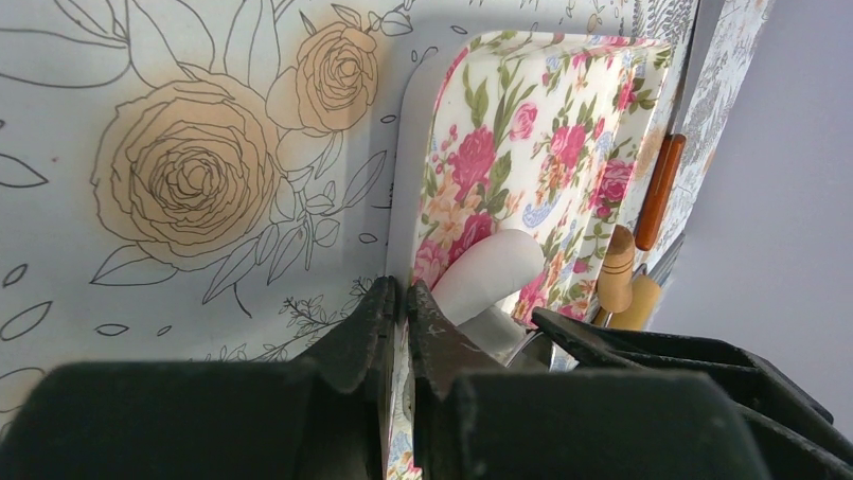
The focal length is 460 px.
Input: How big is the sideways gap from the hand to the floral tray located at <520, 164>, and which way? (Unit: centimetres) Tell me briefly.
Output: 5.2 centimeters right to line up with the floral tray located at <520, 164>.
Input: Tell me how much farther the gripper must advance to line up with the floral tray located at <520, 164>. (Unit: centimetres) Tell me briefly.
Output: The floral tray located at <520, 164>: 6.6 centimeters.
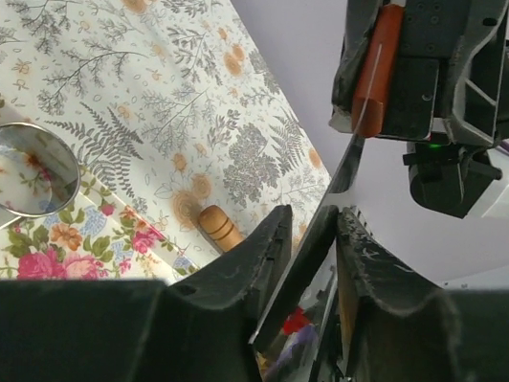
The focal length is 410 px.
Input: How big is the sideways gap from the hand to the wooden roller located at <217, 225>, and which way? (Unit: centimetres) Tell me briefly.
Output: 10.6 centimeters left to line up with the wooden roller located at <217, 225>.
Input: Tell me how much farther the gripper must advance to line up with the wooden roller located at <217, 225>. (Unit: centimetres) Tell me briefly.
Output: The wooden roller located at <217, 225>: 15.5 centimeters.
